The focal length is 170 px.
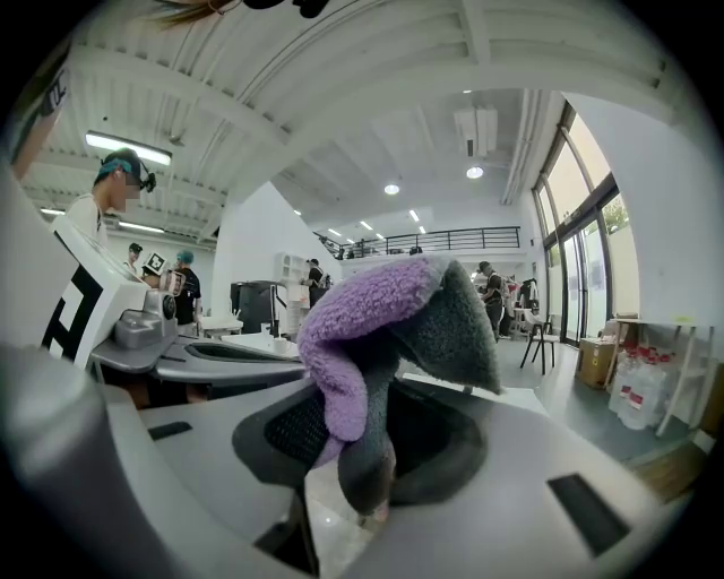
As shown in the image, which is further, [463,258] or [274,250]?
[463,258]

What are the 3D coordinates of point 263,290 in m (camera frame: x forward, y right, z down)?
(2.205, -1.403, -0.050)

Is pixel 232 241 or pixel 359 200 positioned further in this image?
pixel 359 200

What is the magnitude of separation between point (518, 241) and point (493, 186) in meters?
1.86

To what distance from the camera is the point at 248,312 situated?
2.09 meters

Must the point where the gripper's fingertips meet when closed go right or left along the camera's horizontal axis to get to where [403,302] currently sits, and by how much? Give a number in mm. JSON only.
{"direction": "right", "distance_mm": 21}

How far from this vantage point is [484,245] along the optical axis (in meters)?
4.59

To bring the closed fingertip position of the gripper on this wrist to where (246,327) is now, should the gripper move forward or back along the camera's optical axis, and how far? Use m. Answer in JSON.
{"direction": "forward", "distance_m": 1.969}

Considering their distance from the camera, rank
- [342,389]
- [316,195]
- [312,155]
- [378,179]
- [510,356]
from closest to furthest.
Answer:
1. [342,389]
2. [510,356]
3. [312,155]
4. [378,179]
5. [316,195]

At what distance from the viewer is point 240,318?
212.9 centimetres

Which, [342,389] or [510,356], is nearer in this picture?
[342,389]

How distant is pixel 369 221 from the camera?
626.0 cm

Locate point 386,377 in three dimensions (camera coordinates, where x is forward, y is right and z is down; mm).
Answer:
(93, 14, 49)

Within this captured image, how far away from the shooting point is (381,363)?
9.5cm

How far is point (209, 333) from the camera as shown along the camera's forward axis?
1.59 m

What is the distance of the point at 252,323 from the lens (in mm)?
2114

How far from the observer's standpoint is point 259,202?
9.678 feet

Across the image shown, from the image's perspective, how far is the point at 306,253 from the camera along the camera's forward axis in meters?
4.37

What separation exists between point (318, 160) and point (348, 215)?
7.420 ft

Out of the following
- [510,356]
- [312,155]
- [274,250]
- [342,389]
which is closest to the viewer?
[342,389]

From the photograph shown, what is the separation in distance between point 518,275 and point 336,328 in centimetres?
621.0

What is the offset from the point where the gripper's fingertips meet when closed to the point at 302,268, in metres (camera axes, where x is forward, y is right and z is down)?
(4.074, -1.520, -0.690)

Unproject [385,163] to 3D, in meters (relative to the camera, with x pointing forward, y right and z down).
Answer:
(4.127, 0.640, -3.696)

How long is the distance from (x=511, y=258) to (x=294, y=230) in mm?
6231

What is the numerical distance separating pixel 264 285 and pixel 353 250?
5.03 metres

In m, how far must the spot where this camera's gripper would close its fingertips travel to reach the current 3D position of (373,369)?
0.02

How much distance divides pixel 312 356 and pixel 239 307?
109.33 inches
